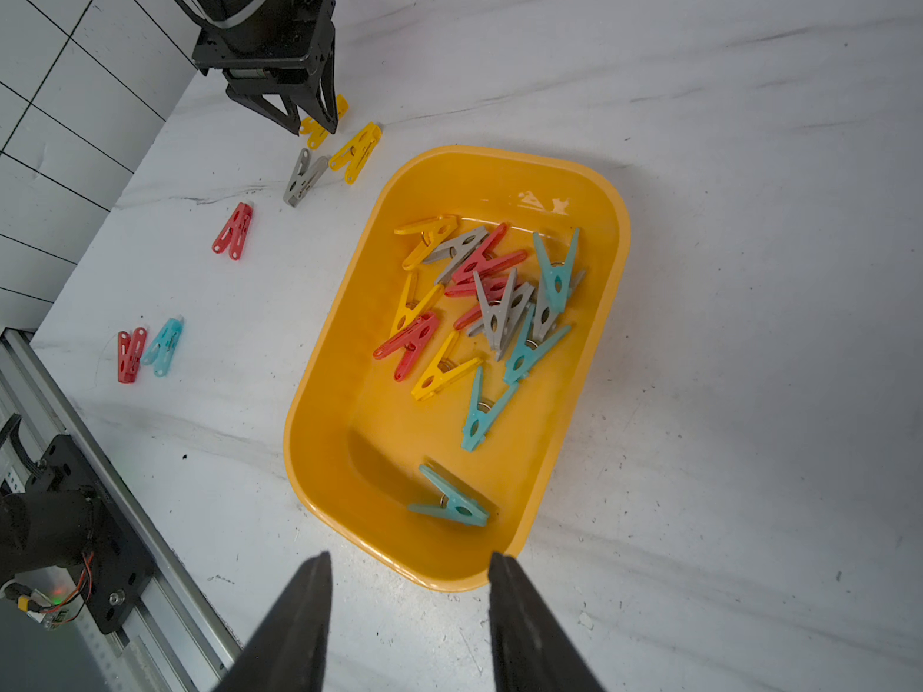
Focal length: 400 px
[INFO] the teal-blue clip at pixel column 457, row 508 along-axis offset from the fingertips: 0.133 m
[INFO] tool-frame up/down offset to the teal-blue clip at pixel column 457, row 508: 0.118 m down
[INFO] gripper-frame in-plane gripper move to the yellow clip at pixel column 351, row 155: 0.062 m left and 0.077 m up
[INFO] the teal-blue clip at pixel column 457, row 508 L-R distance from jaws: 0.029 m right
